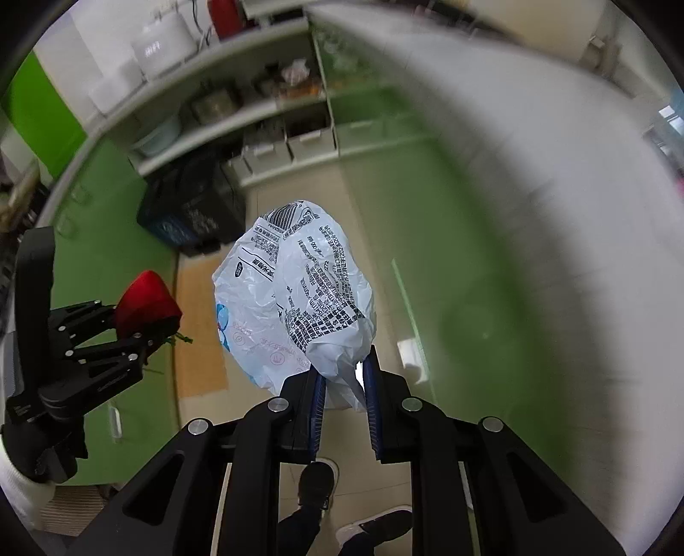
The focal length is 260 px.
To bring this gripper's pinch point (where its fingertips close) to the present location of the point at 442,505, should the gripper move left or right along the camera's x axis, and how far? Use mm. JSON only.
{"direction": "right", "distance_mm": 20}

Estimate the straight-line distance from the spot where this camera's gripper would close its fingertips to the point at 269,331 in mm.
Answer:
44

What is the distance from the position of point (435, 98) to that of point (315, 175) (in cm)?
122.8

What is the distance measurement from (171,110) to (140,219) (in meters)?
0.607

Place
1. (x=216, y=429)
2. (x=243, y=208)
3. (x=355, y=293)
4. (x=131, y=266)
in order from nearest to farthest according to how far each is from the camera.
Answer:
1. (x=216, y=429)
2. (x=355, y=293)
3. (x=131, y=266)
4. (x=243, y=208)

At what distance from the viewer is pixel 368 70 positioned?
216mm

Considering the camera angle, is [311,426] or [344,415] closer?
[311,426]

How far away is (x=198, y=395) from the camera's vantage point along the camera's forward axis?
2.901ft

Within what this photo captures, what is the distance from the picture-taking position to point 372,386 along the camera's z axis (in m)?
0.088

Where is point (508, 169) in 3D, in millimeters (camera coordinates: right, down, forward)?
(65, -48, 81)

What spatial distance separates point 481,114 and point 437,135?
5.4 centimetres

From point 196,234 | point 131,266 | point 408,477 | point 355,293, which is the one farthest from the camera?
point 196,234

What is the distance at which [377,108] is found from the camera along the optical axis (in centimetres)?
26.3

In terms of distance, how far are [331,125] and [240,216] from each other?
2.003 ft

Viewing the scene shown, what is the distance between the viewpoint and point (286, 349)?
0.432 ft

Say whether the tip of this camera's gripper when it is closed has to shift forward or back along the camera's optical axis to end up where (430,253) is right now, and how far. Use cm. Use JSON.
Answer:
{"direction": "forward", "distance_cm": 13.7}

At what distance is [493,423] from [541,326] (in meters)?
0.052

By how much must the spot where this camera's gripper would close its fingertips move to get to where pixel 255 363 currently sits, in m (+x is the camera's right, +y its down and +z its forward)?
(-0.053, 0.006, 0.011)

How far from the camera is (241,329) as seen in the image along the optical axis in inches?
5.56

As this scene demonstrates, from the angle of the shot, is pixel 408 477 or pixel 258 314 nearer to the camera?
pixel 258 314

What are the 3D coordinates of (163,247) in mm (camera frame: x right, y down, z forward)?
(-875, -208, 1031)

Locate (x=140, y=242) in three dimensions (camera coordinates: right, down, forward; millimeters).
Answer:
(-883, -209, 865)

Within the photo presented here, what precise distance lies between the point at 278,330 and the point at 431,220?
0.561 feet

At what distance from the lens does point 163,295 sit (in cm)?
18.5

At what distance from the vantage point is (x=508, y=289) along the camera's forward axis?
0.377 feet

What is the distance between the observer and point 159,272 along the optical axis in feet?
3.229

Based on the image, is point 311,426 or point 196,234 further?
point 196,234
